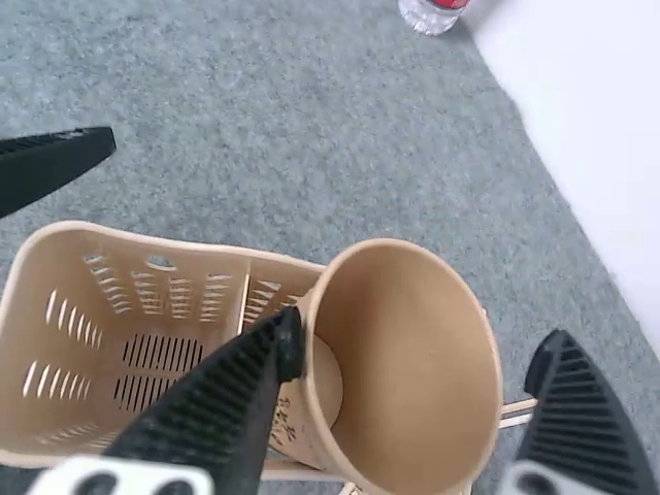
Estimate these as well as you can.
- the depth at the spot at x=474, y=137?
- It's about 50.2 centimeters away.
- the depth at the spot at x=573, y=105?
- It's about 47.1 centimeters away.
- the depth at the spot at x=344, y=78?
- It's about 47.3 centimeters away.
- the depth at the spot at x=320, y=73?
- It's about 46.5 centimeters away.
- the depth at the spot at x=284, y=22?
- It's about 47.5 centimeters away.
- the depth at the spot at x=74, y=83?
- It's about 37.9 centimeters away.
